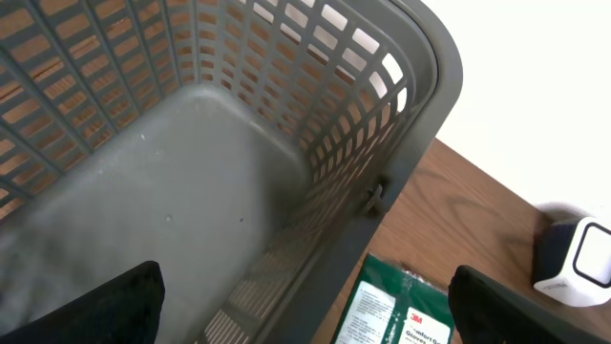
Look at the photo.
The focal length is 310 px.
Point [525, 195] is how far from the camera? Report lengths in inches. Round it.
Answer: Around 22 in.
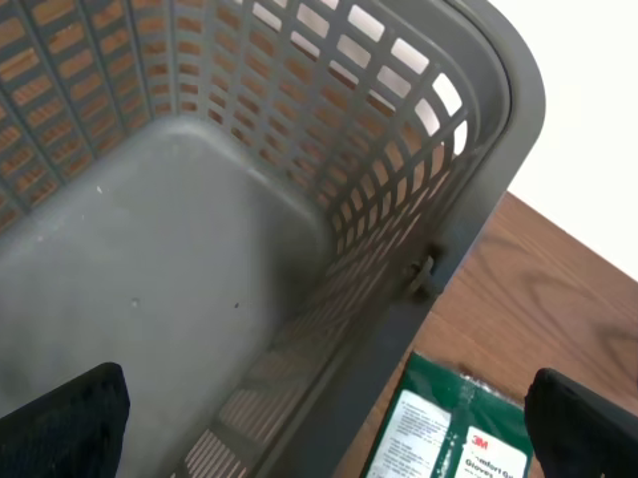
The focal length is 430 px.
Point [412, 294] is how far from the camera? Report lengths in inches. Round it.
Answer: Around 7 in.
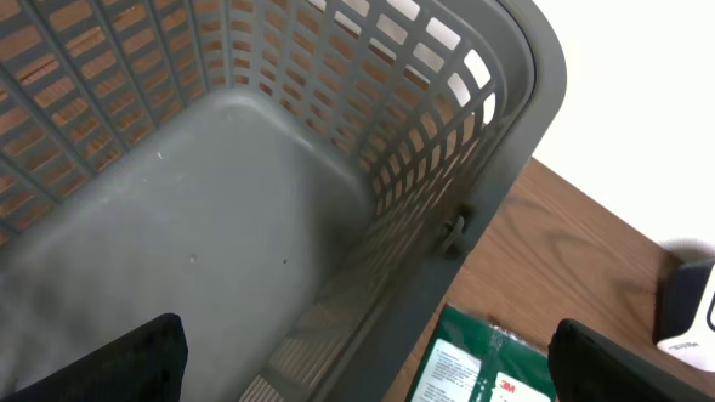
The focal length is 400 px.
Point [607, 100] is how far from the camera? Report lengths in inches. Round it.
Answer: Around 18 in.
